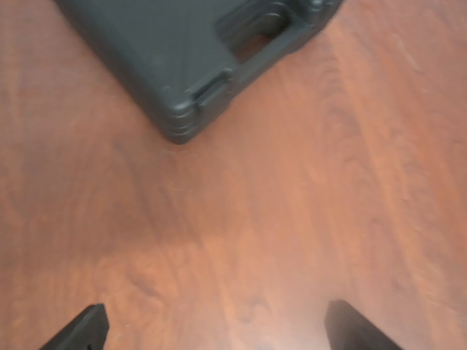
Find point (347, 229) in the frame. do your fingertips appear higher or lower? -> lower
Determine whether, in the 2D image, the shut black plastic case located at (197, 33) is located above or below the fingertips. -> above
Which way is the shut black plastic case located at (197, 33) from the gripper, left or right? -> left
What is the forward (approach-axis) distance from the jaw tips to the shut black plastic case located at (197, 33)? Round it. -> around 6 inches
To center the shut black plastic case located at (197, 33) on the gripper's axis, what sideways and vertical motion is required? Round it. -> 1 inch to the left and 4 inches up
